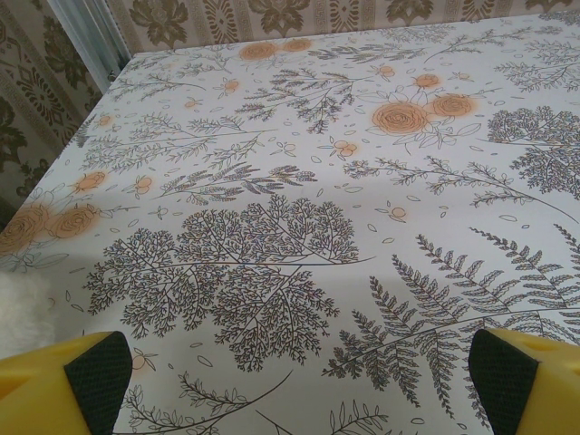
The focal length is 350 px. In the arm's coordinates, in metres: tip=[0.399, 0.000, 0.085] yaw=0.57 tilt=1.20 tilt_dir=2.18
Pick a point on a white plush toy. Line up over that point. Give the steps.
White plush toy: at (16, 313)
Where the gripper would land: (318, 415)
Gap right in the picture: about -0.112 m
Gap up in the picture: about 0.027 m
Picture right, in the arm's axes = (cos(yaw), sin(yaw)) = (cos(0.57), sin(0.57)) = (0.842, 0.540)
Picture up, in the arm's axes = (-sin(yaw), cos(yaw)) = (-0.540, 0.842)
Move = gap right * picture right + gap up * picture up = -0.112 * (0.842, 0.540) + 0.027 * (-0.540, 0.842) = (-0.109, -0.038) m
Target = tip + move = (0.399, 0.000) + (-0.109, -0.038) = (0.290, -0.038) m
Distance to move = sqrt((-0.109)^2 + (-0.038)^2) = 0.115 m
Lined up before the move (within 0.02 m)? 0.115 >= 0.02, so no
